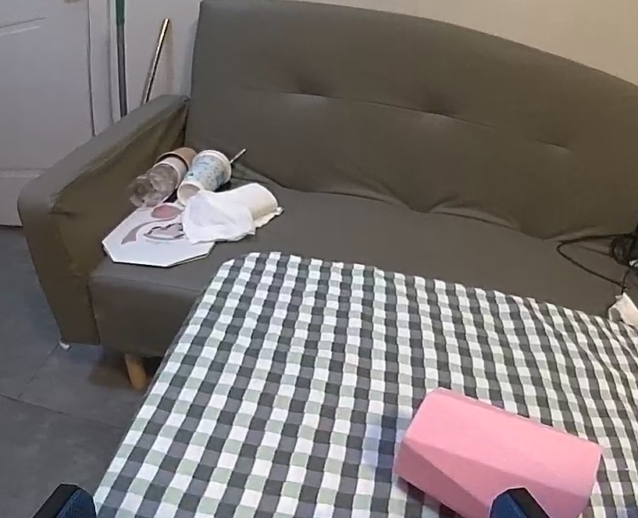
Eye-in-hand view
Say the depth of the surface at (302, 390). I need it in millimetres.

286 millimetres

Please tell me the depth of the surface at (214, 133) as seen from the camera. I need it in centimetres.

111 centimetres

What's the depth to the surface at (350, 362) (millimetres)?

315 millimetres

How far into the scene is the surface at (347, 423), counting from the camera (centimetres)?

27 centimetres

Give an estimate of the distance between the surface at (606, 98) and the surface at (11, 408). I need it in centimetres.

151 centimetres

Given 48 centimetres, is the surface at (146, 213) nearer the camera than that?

No

